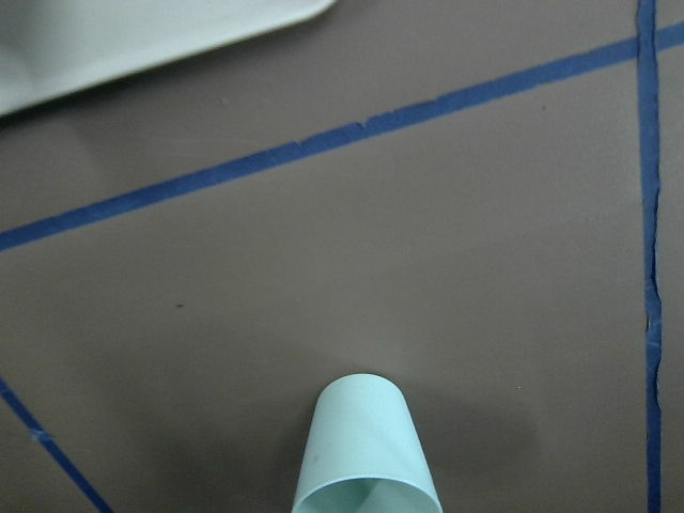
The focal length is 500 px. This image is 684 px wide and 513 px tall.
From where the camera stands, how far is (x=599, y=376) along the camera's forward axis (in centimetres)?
31.7

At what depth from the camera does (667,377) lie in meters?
0.318

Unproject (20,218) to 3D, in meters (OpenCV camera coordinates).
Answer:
(-0.171, -0.022, 0.264)

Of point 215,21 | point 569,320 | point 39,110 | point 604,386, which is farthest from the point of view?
point 604,386

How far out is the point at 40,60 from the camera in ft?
0.734

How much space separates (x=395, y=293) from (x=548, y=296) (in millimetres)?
89

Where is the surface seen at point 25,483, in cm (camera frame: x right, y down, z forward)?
(-23.3, 16.5, 36.2)

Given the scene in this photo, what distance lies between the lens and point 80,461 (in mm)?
351

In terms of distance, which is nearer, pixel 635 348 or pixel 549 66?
pixel 549 66

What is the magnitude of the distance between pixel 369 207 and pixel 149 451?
0.235 metres

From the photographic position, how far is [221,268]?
0.279 m

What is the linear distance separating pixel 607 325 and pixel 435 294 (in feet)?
0.353

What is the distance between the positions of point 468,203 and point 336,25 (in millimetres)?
110

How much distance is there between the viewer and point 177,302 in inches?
11.39

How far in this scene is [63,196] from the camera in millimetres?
258

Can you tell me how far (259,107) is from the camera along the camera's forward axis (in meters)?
0.238

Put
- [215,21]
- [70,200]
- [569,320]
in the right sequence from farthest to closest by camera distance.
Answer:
[569,320], [70,200], [215,21]

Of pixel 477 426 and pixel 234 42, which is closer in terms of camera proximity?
pixel 234 42

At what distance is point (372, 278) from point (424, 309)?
1.49 inches

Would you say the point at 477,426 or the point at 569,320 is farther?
the point at 477,426

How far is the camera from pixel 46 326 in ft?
0.972

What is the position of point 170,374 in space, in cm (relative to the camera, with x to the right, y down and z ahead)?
(-10.9, 7.3, 31.5)

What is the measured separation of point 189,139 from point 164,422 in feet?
0.643
